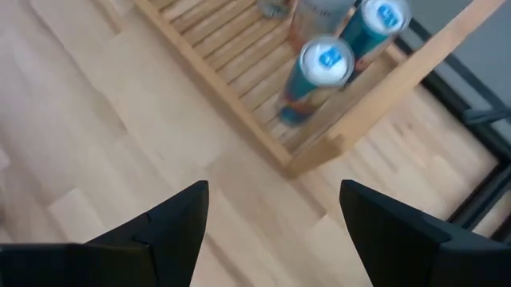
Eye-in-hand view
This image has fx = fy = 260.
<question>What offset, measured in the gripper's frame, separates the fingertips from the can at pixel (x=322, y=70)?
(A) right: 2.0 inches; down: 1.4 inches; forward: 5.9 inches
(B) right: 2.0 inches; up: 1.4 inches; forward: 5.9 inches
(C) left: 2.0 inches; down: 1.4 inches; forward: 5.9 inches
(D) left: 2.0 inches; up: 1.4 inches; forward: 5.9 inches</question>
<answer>B</answer>
